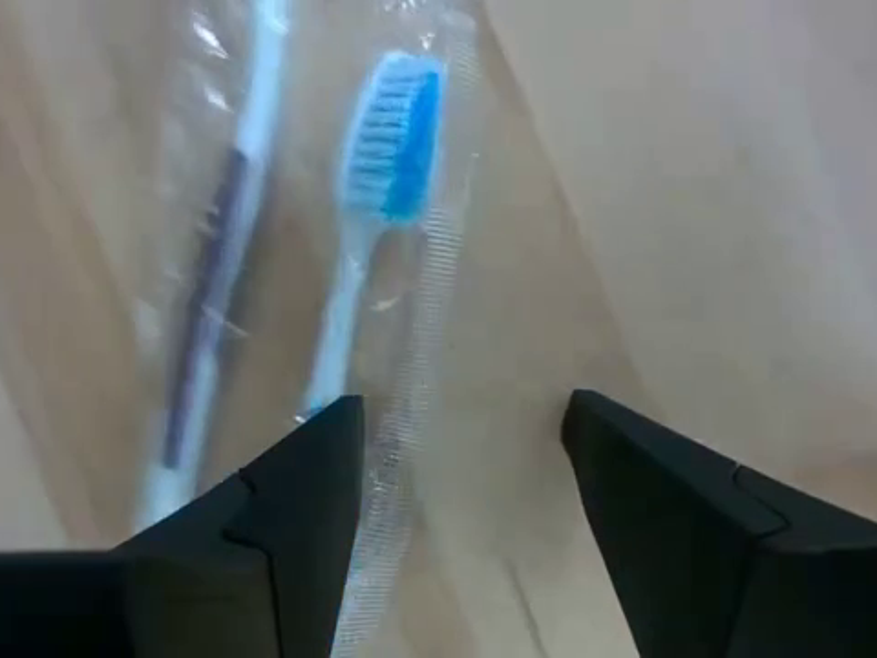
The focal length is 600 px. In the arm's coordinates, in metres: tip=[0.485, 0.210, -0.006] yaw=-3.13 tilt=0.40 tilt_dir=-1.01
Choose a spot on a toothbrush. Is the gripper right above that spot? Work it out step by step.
Toothbrush: at (388, 148)
Where the gripper would land: (482, 424)
Offset right in the picture ≈ -0.015 m
Offset up in the picture ≈ 0.048 m
Picture right, in the arm's axes = (cos(yaw), sin(yaw)) = (cos(-3.13), sin(-3.13)) = (-1.000, -0.012)
Picture up, in the arm's axes = (-sin(yaw), cos(yaw)) = (0.012, -1.000)
Move = offset right × picture right + offset up × picture up = -0.015 × (-1.000, -0.012) + 0.048 × (0.012, -1.000) = (0.016, -0.048) m
New position = tip + move = (0.485, 0.210) + (0.016, -0.048) = (0.501, 0.162) m
Distance to move = √(0.016² + (-0.048)²) = 0.051 m
Lined up (within 0.02 m)? 0.051 ≥ 0.02, so no
